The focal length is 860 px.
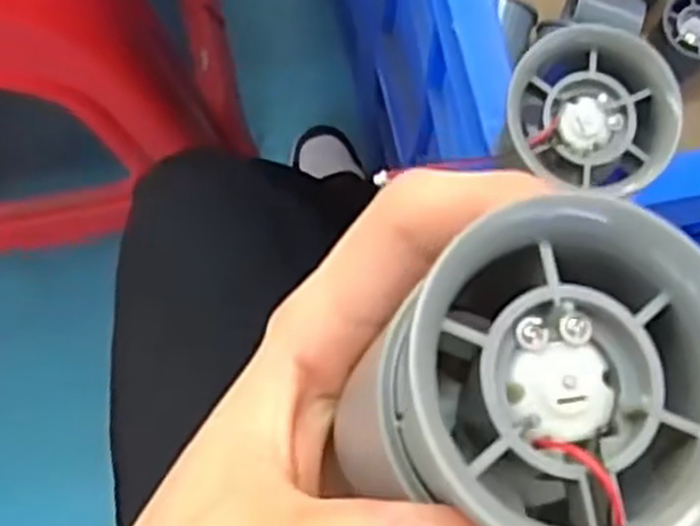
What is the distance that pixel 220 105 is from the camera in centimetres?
88.0

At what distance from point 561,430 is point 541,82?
0.170 m

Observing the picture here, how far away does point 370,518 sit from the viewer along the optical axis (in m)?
0.135

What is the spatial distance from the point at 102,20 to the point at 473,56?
15.24 inches

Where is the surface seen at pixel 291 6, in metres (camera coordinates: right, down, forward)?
(-0.065, -0.300, 1.044)

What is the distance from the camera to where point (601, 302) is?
137mm

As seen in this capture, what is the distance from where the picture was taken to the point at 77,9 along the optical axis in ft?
2.014

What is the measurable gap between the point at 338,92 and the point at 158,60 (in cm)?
35.1

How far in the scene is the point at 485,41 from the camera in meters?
0.329

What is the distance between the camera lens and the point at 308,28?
1044mm

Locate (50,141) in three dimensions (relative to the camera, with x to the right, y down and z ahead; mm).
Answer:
(-385, -156, 1184)

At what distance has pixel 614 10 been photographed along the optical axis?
0.621m

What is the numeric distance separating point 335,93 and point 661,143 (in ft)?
2.631

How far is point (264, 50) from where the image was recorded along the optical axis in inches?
41.86

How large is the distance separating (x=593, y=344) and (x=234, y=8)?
100.4cm

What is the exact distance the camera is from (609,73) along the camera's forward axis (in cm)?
28.0

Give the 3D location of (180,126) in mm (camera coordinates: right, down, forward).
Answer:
(-142, -115, 764)
